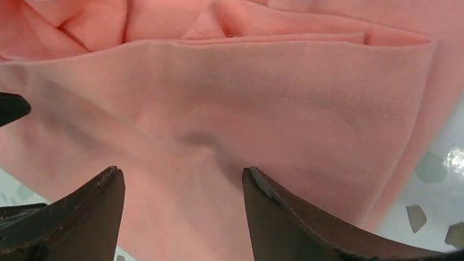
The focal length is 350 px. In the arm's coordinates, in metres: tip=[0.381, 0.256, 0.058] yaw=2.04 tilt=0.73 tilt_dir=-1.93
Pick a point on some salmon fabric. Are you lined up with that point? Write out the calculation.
Salmon fabric: pixel (184, 47)
Spot straight below the gripper: (213, 149)
Gap right in the image ≈ -0.009 m
Gap up in the image ≈ 0.049 m
Image right, in the arm's axes = (cos(yaw), sin(yaw)) = (cos(2.04), sin(2.04)) = (-0.452, 0.892)
Image up, in the arm's axes = (-sin(yaw), cos(yaw)) = (-0.892, -0.452)
Move = gap right × image right + gap up × image up = -0.009 × (-0.452, 0.892) + 0.049 × (-0.892, -0.452) = (-0.040, -0.030) m
Target = tip + move = (0.381, 0.256) + (-0.040, -0.030) = (0.341, 0.226) m
Length of the move = √((-0.040)² + (-0.030)²) = 0.050 m
Lined up (within 0.02 m)? 0.050 ≥ 0.02, so no
